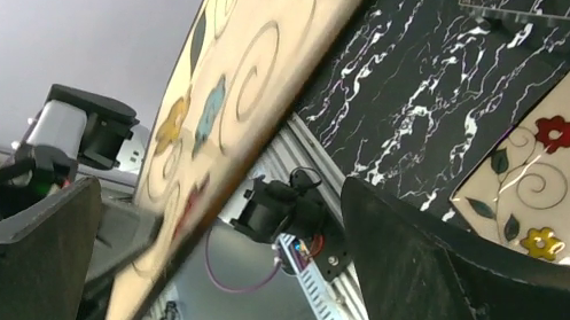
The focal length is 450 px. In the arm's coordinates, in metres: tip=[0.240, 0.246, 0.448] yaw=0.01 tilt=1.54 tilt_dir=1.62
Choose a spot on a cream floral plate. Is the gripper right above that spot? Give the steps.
Cream floral plate: pixel (523, 200)
Spot straight below the gripper: (228, 186)
Offset right in the picture ≈ -0.048 m (measured parallel to the ground, though from here the point appears right of the landing spot)
Offset up in the picture ≈ 0.141 m (measured parallel to the ground, though from here the point appears below the landing spot)
Picture right, in the arm's axes = (cos(yaw), sin(yaw)) = (cos(0.01), sin(0.01)) = (1.000, 0.010)
Picture up, in the arm's axes = (-sin(yaw), cos(yaw)) = (-0.010, 1.000)
Move = offset right · picture right + offset up · picture up = -0.048 · (1.000, 0.010) + 0.141 · (-0.010, 1.000) = (-0.049, 0.141) m
Goal = tip + move = (0.240, 0.246) + (-0.049, 0.141) = (0.191, 0.387) m
Length of the move = √((-0.049)² + 0.141²) = 0.149 m
Lined up (within 0.02 m)? 0.149 ≥ 0.02, so no
